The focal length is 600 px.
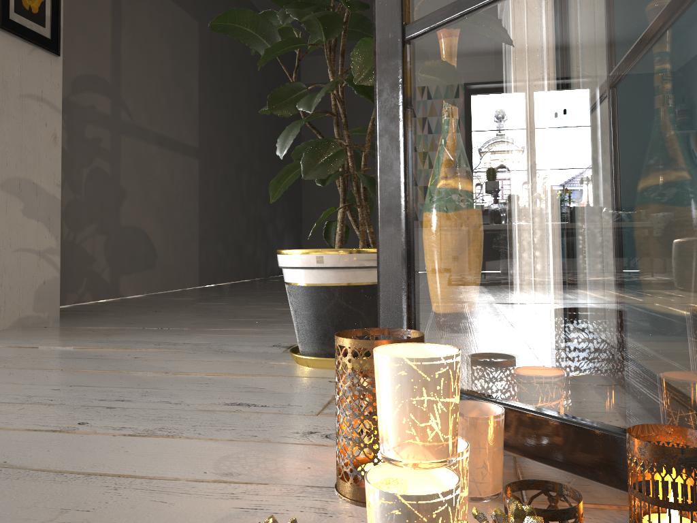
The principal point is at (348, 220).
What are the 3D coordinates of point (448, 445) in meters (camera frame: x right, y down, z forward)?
(0.09, 0.20, 0.53)

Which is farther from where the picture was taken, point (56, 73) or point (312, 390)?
point (56, 73)

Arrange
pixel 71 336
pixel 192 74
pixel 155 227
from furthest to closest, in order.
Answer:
pixel 192 74 → pixel 155 227 → pixel 71 336

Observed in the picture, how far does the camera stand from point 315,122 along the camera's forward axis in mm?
8331

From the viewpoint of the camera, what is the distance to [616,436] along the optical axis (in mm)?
693

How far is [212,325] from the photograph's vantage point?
2.38 meters

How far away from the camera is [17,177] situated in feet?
8.04

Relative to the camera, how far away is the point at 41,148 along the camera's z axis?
259 cm

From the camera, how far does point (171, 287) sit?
4.60 metres

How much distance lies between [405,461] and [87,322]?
7.75ft

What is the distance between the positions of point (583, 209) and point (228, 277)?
17.0 ft

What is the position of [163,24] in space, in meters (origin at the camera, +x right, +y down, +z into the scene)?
(-1.41, -1.48, 4.57)

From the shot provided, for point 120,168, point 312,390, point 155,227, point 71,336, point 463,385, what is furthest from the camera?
point 155,227

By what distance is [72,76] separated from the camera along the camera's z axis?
3.50m

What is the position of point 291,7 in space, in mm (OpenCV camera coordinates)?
(-145, -543, 1534)

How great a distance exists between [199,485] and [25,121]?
2.22 m

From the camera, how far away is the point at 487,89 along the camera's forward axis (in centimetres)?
88

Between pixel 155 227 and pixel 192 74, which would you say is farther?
pixel 192 74

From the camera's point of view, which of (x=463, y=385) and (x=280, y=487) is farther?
(x=463, y=385)

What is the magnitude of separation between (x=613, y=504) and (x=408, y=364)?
0.35m

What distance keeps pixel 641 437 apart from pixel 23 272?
2470mm

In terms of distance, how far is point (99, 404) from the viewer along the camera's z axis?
1168 millimetres

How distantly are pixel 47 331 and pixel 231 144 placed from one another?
3.77 m
